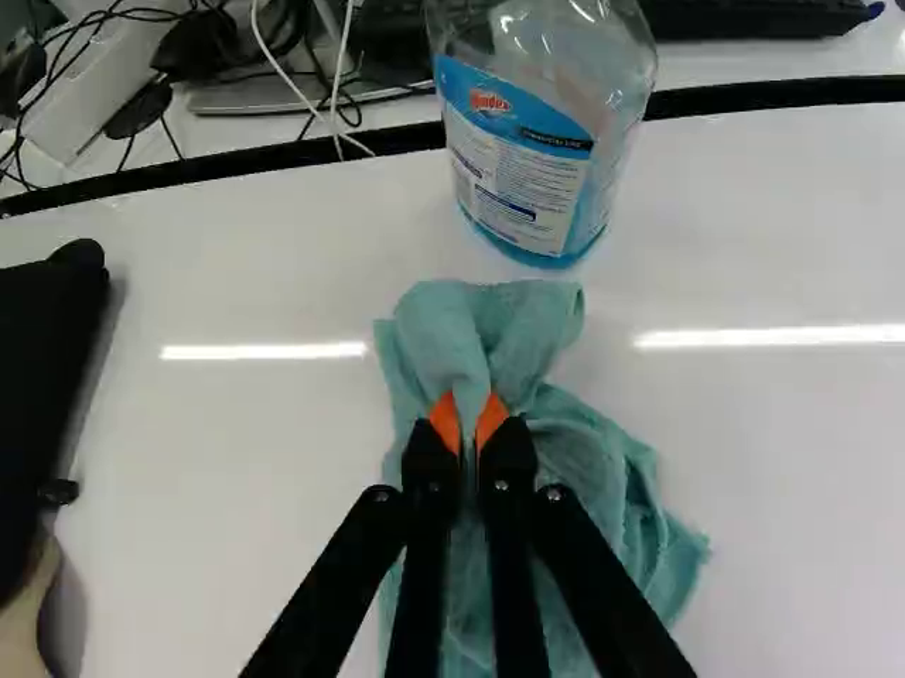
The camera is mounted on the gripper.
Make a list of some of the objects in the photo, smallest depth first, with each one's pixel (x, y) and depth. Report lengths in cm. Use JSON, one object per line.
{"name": "black object", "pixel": [836, 91], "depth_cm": 26.3}
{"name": "black object", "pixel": [204, 44], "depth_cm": 32.7}
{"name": "black object", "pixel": [147, 106], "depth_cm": 36.6}

